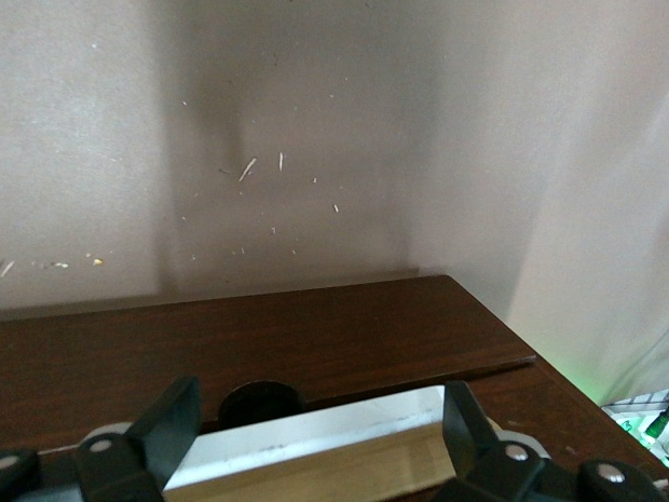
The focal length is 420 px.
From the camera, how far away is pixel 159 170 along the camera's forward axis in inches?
9.36

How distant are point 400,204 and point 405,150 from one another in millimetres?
39

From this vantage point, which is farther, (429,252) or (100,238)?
(429,252)

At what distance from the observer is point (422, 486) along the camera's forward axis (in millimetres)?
160

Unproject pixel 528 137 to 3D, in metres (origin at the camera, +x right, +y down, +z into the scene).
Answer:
(0.145, -0.085, 0.311)

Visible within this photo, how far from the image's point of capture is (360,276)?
317mm

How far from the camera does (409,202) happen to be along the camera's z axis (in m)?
0.302

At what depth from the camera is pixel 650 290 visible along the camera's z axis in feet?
1.470

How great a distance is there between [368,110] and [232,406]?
188 millimetres

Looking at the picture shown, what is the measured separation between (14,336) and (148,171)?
11.5 cm

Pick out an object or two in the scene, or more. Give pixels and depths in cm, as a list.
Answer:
- white bar handle (319, 436): 16.5 cm

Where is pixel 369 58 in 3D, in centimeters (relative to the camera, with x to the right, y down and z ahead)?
(2.1, -11.5, 25.0)

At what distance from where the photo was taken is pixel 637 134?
344 mm

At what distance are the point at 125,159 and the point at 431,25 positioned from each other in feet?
0.641

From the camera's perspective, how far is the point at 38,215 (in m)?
0.227

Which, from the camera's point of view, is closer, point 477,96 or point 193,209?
point 193,209

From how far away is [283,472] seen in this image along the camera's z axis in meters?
0.156

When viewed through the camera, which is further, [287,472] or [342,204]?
[342,204]
